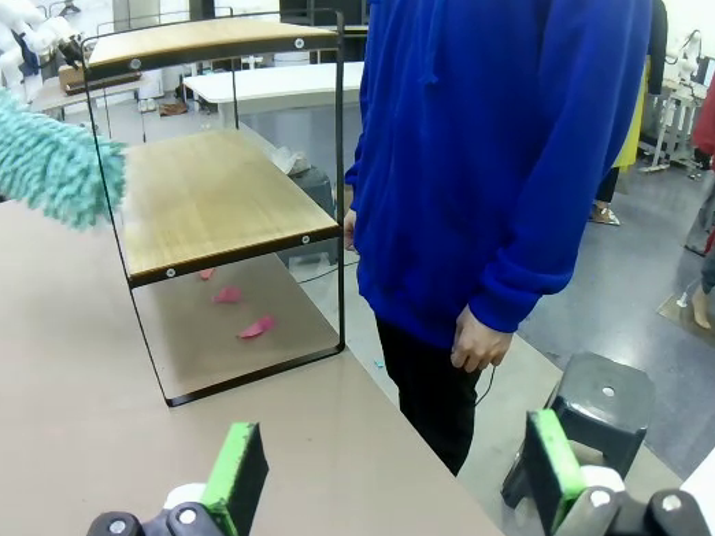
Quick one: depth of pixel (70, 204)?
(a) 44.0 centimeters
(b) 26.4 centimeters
a

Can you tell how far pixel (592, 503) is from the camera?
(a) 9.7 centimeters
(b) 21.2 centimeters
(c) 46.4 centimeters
a

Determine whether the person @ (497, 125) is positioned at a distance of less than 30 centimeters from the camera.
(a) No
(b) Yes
a

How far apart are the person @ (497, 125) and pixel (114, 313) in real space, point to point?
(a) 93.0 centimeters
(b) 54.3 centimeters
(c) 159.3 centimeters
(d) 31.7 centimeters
b

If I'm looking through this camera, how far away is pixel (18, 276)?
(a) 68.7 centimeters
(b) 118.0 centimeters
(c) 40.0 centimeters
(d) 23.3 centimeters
a

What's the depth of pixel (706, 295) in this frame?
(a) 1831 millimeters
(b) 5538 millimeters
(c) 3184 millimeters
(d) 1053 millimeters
a

